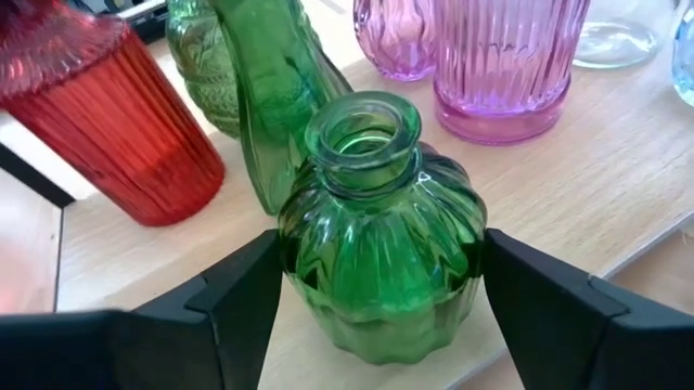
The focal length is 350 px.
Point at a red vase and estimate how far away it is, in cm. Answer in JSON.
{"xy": [108, 119], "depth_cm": 14.4}
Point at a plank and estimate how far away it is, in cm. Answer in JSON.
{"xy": [607, 185], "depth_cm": 15.0}
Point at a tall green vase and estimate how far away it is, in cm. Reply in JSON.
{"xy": [271, 98], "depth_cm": 12.5}
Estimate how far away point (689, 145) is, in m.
0.15
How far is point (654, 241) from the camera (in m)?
0.13
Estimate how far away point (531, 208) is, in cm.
15.1
